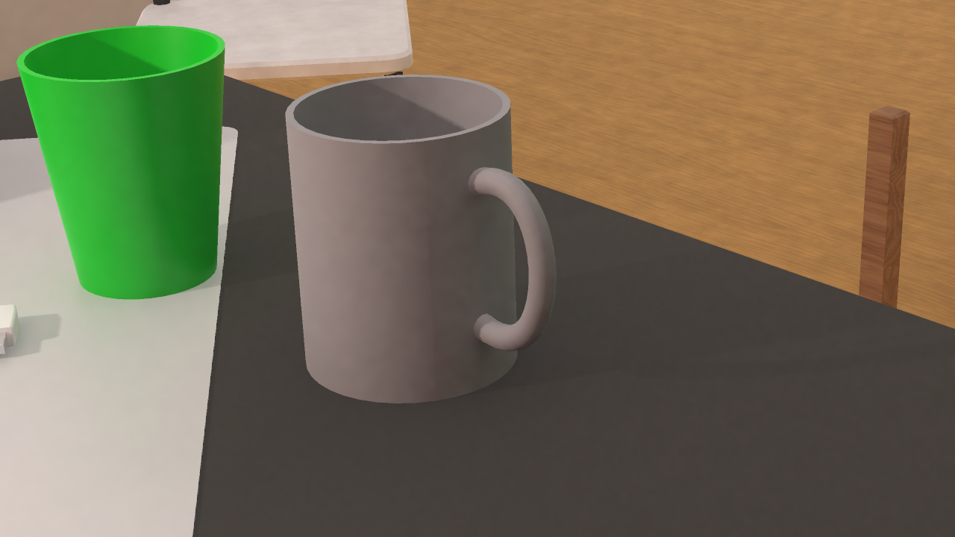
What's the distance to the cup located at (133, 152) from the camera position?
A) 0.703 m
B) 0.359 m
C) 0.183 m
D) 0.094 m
A
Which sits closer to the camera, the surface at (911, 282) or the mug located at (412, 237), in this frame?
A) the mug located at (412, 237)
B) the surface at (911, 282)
A
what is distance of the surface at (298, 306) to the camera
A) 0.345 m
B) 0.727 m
B
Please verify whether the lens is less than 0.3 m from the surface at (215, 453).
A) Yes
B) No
B
